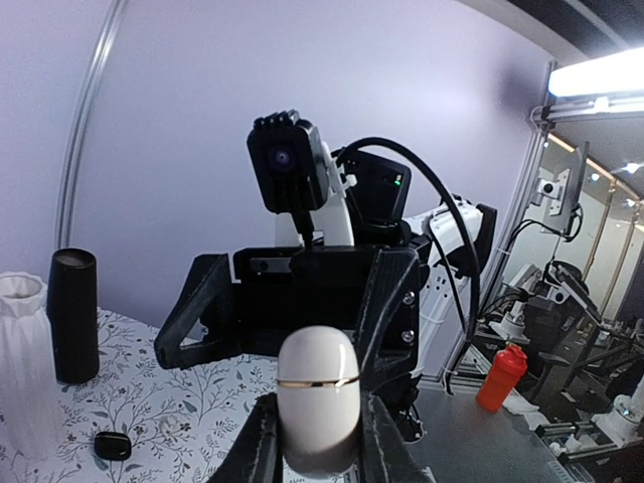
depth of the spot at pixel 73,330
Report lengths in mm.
That's 410 mm.
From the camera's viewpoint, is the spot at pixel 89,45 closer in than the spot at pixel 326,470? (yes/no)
no
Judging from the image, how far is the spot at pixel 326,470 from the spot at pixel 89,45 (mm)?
It's about 837 mm.
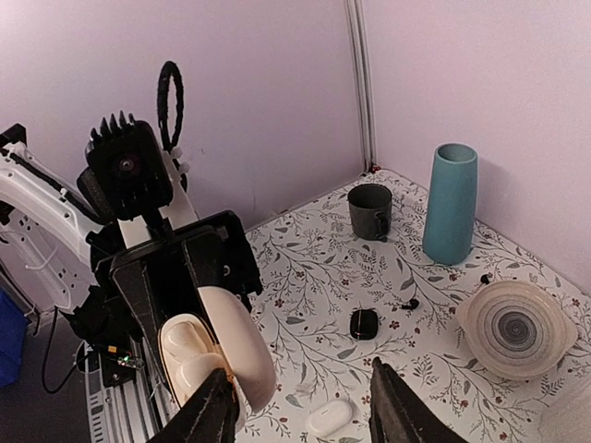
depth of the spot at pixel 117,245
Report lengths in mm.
That's 259 mm.
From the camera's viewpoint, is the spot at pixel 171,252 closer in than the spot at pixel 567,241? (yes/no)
yes
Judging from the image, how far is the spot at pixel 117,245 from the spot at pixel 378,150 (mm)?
It's about 751 mm.
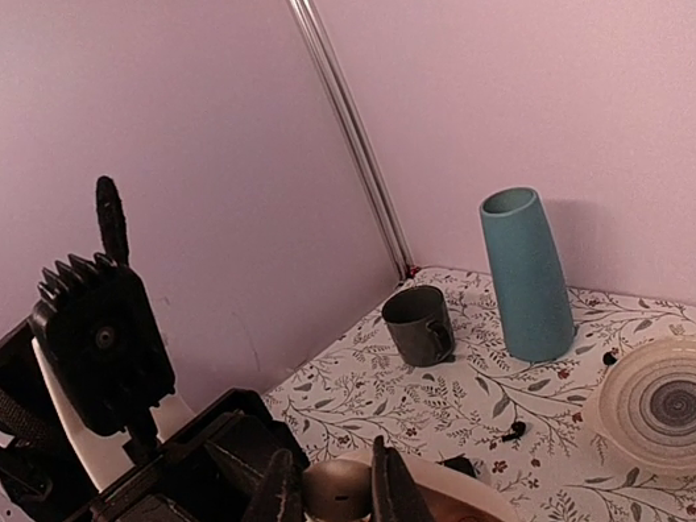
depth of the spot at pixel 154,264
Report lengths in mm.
That's 640 mm.
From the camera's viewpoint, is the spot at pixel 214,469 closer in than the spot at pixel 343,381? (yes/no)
yes
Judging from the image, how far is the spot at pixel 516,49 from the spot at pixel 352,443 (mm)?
It's about 550 mm.
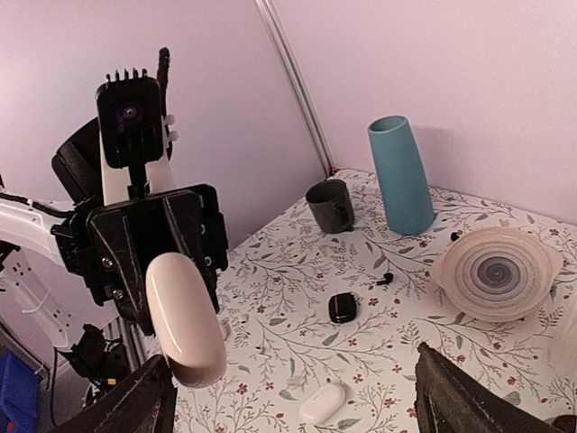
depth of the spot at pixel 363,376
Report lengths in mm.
That's 371 mm.
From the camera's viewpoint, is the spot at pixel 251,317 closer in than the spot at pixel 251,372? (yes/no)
no
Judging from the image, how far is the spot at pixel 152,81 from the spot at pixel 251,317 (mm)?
It's about 478 mm.
